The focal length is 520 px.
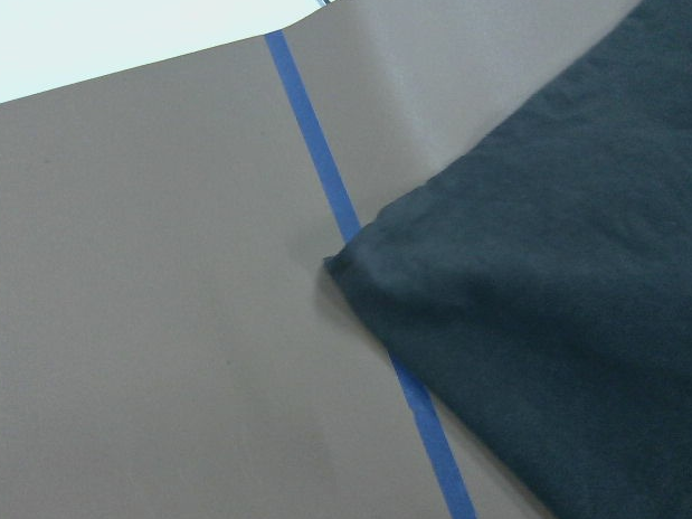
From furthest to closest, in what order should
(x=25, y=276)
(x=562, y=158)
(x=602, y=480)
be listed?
(x=562, y=158)
(x=25, y=276)
(x=602, y=480)

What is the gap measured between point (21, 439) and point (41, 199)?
11.1cm

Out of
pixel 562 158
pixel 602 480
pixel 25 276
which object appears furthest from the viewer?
pixel 562 158

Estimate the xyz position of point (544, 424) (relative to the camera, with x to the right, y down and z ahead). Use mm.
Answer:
(85, 70, 222)

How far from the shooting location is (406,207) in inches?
9.97

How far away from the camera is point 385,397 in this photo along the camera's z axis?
0.228m

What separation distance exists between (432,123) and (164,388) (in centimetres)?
18.4

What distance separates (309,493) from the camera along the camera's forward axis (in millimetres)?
214

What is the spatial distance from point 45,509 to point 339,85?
239 mm

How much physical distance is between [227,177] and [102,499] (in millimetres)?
153

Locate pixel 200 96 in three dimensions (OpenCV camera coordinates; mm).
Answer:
(-76, -86, 274)

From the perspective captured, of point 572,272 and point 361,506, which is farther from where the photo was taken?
point 572,272

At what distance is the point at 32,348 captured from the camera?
229 millimetres

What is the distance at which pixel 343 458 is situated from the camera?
0.719ft

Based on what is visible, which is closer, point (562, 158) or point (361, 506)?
point (361, 506)

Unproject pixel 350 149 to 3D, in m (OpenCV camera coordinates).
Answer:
(0.002, -0.056, 0.267)

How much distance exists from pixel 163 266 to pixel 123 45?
139mm

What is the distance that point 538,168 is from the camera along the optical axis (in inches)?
10.27

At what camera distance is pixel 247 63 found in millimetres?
281

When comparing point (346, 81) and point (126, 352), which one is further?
point (346, 81)

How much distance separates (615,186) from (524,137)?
50mm

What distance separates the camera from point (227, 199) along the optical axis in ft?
0.837

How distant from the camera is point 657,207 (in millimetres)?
249
